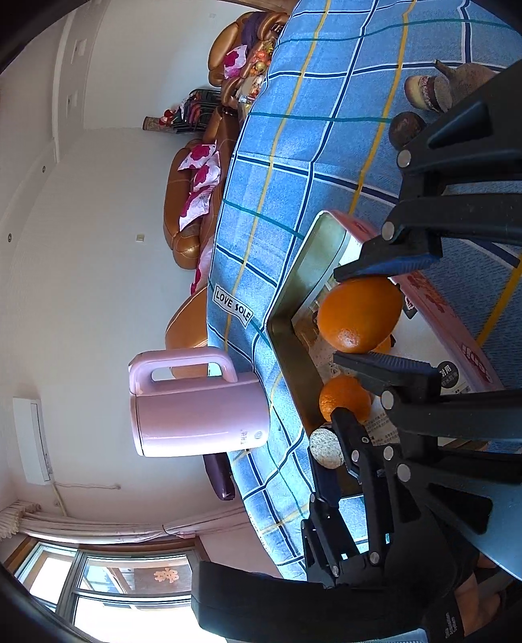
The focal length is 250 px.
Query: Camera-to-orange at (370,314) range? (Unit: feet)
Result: ~0.3ft.
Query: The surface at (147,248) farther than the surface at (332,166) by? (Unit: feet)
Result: ~6.9ft.
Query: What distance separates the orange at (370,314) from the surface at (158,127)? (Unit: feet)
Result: ~15.1ft.
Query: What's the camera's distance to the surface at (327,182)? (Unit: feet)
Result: ~0.8ft.
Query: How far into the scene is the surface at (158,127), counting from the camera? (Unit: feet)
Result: ~9.2ft.
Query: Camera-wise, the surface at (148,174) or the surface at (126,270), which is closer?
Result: The surface at (126,270).
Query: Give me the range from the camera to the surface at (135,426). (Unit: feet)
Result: ~0.9ft.
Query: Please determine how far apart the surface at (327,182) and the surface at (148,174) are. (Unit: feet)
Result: ~11.3ft.
